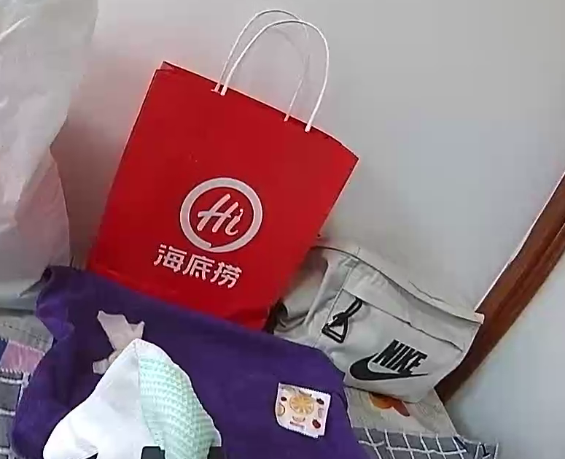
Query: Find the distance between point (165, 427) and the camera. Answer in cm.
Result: 10.0 centimeters from the camera.
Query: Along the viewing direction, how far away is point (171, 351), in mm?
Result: Roughly 462 millimeters.
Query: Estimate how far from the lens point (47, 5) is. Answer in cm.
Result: 25.9 centimeters.
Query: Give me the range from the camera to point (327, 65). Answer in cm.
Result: Roughly 54.2 centimeters from the viewpoint.
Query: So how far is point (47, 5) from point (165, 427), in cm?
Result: About 29.6 centimeters apart.
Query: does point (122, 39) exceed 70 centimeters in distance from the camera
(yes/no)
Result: No.
